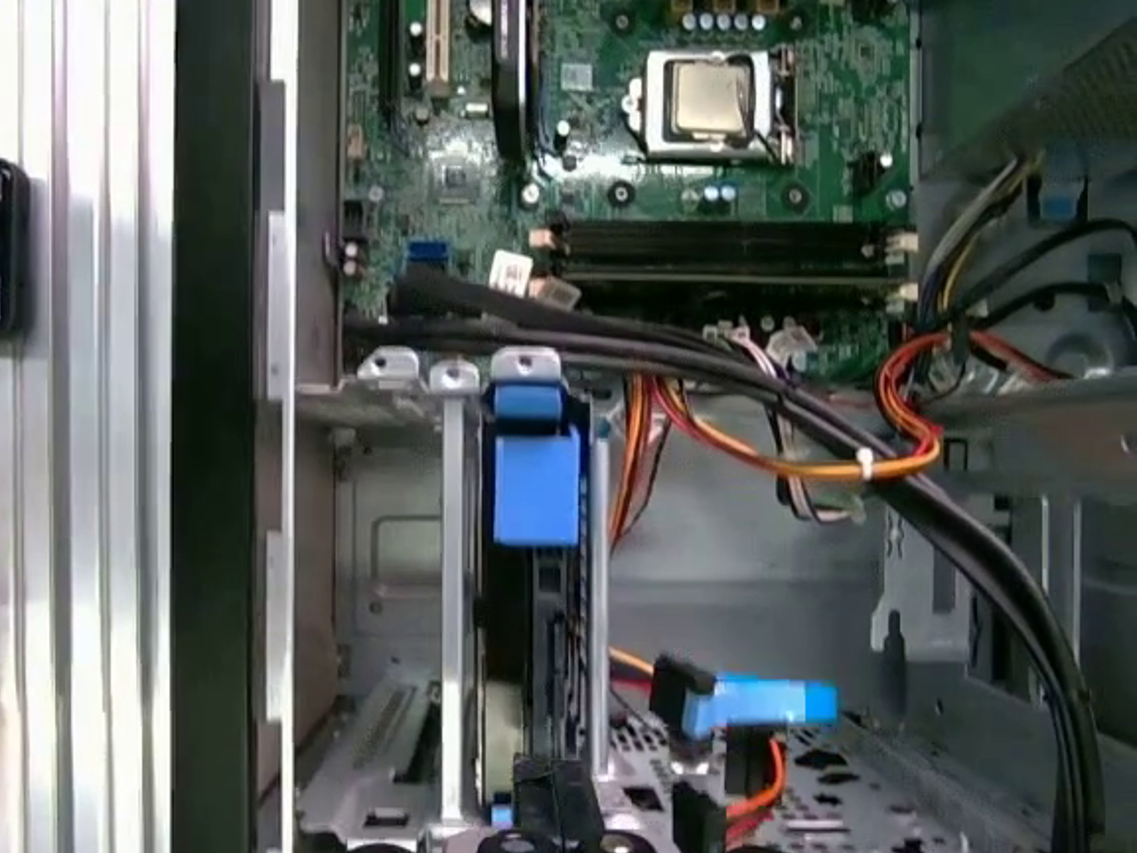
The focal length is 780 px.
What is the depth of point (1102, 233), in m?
0.341
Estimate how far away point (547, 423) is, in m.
0.194
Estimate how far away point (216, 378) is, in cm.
17.7
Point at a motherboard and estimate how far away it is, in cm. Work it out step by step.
Location: (691, 162)
Edges: (344, 169), (911, 185)
Apparent size = sqrt((911 - 344)**2 + (185 - 169)**2) = 567 px
Physical size ~ 24.3 cm
Distance from the camera = focal length * physical size / apparent size = 780 * 24.3 / 567 = 33.4 cm
